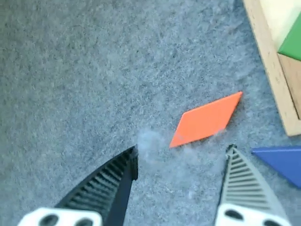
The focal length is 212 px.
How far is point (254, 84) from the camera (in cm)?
16.0
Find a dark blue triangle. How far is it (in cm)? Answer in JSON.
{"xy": [282, 162], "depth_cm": 15.2}
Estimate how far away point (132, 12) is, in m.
0.20
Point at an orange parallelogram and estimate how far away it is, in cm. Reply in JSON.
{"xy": [207, 118], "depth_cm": 17.0}
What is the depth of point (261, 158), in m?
0.16
